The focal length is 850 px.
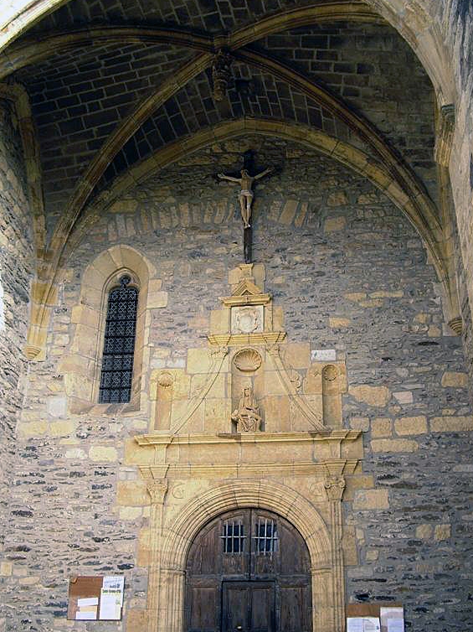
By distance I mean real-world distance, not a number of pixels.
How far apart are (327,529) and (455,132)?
3967mm

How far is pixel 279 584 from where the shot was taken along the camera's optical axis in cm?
820

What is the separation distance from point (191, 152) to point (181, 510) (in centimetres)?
439

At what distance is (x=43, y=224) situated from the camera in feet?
32.7

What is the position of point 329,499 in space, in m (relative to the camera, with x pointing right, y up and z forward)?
(0.90, -1.79, 8.30)

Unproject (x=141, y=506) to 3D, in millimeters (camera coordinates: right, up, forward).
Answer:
(-956, -1908, 8562)

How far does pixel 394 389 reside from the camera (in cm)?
871

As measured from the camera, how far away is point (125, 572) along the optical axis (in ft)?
27.3

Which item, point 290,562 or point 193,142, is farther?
point 193,142

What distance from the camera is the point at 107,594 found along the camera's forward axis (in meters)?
8.23

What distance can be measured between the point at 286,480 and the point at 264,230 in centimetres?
297

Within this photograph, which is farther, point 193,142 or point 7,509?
point 193,142

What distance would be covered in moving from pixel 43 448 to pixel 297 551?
112 inches

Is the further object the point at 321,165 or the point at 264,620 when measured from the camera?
the point at 321,165

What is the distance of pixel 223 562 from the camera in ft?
27.5

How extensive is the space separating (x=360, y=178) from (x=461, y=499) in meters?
3.89

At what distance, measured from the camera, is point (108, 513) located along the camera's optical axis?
857 cm

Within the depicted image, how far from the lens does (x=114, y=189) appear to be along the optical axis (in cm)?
1030

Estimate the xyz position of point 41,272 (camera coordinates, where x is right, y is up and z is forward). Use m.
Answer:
(-2.25, 0.50, 9.83)

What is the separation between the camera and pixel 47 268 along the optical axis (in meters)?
9.85

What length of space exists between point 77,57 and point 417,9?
13.8ft
